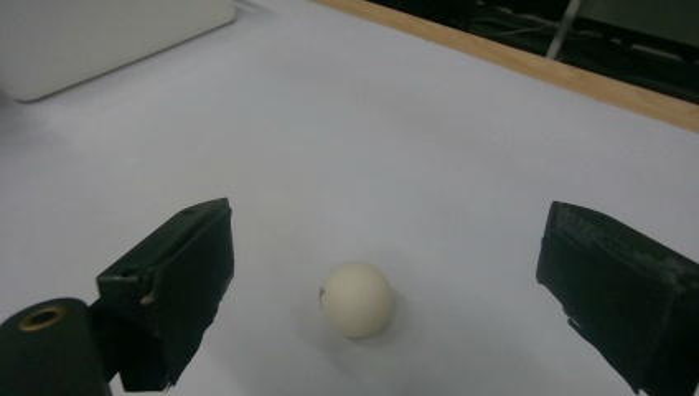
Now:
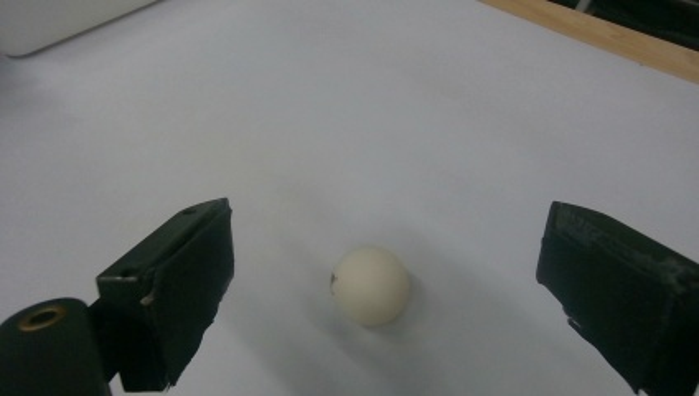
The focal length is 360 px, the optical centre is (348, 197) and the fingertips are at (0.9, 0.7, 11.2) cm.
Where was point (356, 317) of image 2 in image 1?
[343, 329]
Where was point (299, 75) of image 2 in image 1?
[290, 112]
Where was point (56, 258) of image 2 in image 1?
[56, 273]
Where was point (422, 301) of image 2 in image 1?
[408, 314]
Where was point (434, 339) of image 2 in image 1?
[420, 350]
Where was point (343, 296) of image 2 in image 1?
[331, 308]
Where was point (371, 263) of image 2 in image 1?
[359, 276]
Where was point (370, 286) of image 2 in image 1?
[357, 297]
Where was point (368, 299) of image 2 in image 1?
[356, 310]
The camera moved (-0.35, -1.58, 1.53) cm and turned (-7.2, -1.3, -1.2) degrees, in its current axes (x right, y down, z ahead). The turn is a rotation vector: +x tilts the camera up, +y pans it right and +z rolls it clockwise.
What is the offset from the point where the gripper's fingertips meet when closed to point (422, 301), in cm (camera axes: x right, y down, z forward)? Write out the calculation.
In image 1: (408, 314)
Lens distortion: small
With the camera's turn undone = (408, 314) rotated by (7.2, 1.3, 1.2) degrees = (412, 267)
Disparity in y = 267 - 301 = -34 px
Pixels from centre = 267 - 197 = 70 px
Depth = (focal length * move down - pixels from centre * move ahead) / disparity = (360 * (-1.58) - 70 * 1.53) / (-34) = (-568.8 - 107.1) / (-34) = -675.9 / (-34) = 19.9 cm
Right of the camera = (x - centre x) * depth / focal length = (422 - 348) * 19.9 / 360 = 4.1 cm
Down from the camera = (y - centre y) * depth / focal length = (301 - 197) * 19.9 / 360 = 5.7 cm
From the fingertips = (right, down, depth) - fingertips = (4.1, 5.7, 19.9) - (0.9, 0.7, 11.2) = (3.2, 5.0, 8.7) cm
Between the fingers? no
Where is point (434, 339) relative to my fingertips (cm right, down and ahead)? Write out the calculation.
In image 1: (420, 350)
Lens distortion: small
With the camera's turn undone = (420, 350) rotated by (7.2, 1.3, 1.2) degrees = (423, 301)
Disparity in y = 301 - 339 = -38 px
Pixels from centre = 301 - 197 = 104 px
Depth = (focal length * move down - pixels from centre * move ahead) / disparity = (360 * (-1.58) - 104 * 1.53) / (-38) = (-568.8 - 159.12) / (-38) = -727.92 / (-38) = 19.2 cm
Right of the camera = (x - centre x) * depth / focal length = (434 - 348) * 19.2 / 360 = 4.6 cm
Down from the camera = (y - centre y) * depth / focal length = (339 - 197) * 19.2 / 360 = 7.6 cm
From the fingertips = (right, down, depth) - fingertips = (4.6, 7.6, 19.2) - (0.9, 0.7, 11.2) = (3.7, 6.9, 8.0) cm
Between the fingers? no
